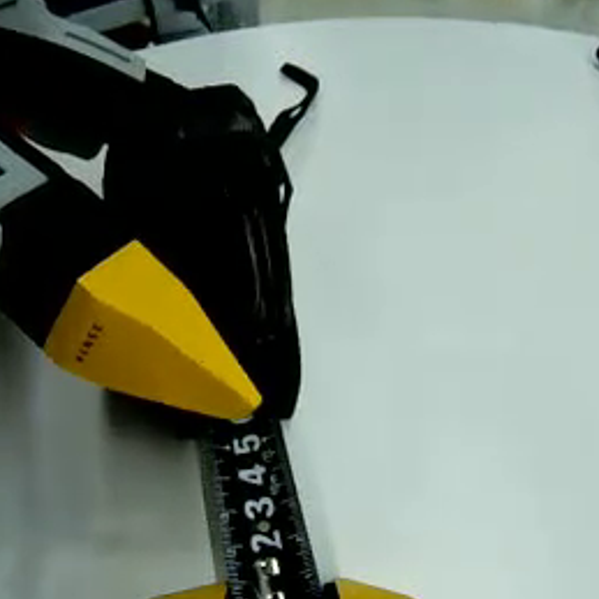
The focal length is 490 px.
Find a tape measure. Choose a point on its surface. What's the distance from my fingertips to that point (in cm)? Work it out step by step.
Where the fingertips would meet: at (294, 567), depth ≈ 12.5 cm
Tape measure: at (257, 526), depth ≈ 11.6 cm
Ahead = object depth - fingertip depth = 11.6 - 12.5 = -0.9 cm
Right of the fingertips ≈ -1.0 cm
Down from the fingertips ≈ -1.6 cm
Total distance = √(ahead² + right² + down²) = √((-0.9)² + (-1.0)² + (-1.6)²) = 2.1 cm
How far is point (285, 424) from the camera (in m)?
0.161
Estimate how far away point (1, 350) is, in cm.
19.2
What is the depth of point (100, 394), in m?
0.174
